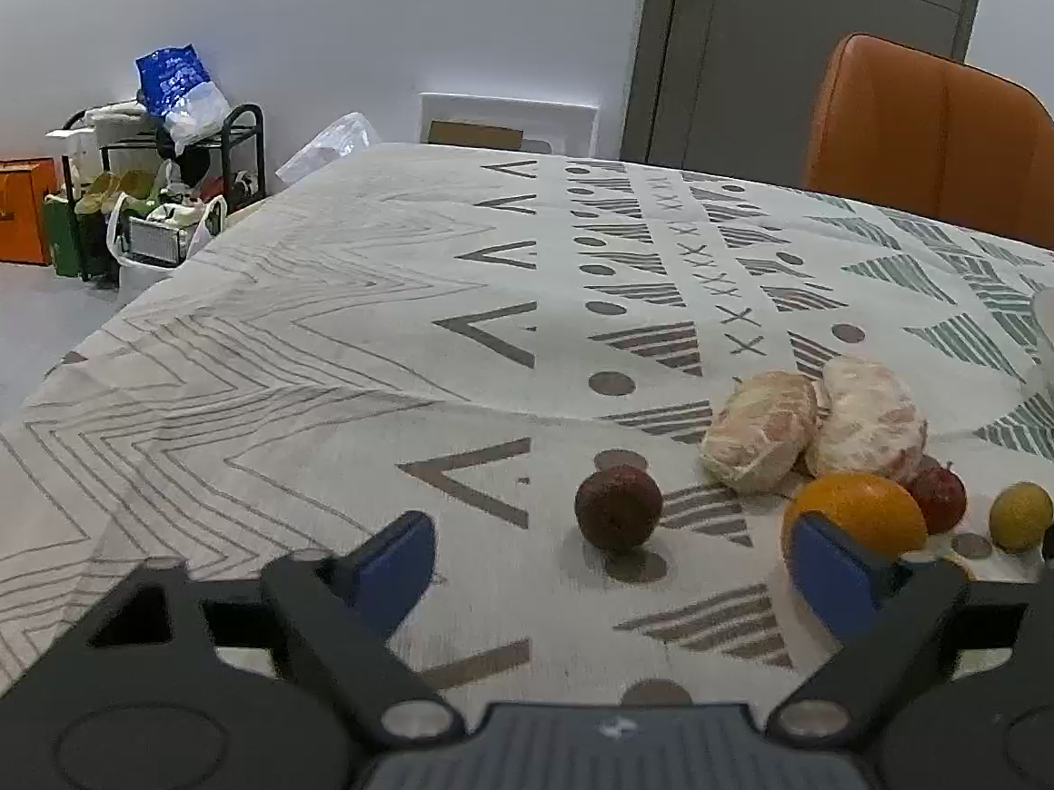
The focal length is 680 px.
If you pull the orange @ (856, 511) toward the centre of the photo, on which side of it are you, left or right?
left

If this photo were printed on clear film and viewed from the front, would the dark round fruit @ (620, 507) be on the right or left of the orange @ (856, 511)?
left

